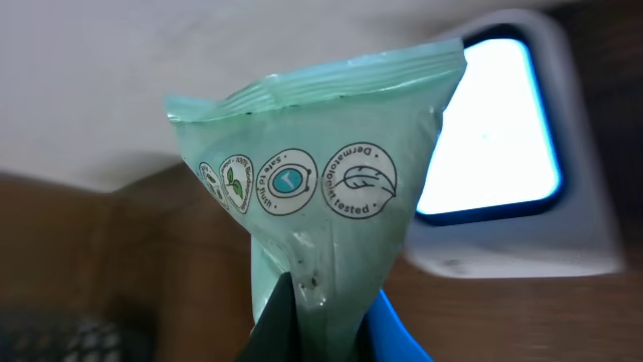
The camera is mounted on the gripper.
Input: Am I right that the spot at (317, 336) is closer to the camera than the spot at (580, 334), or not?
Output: yes
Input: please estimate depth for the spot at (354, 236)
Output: About 74 mm.
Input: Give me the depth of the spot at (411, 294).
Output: Close to 225 mm.
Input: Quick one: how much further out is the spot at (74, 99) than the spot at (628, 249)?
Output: by 205 mm
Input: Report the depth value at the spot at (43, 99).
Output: Looks like 370 mm.
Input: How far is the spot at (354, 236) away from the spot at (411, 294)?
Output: Roughly 175 mm.
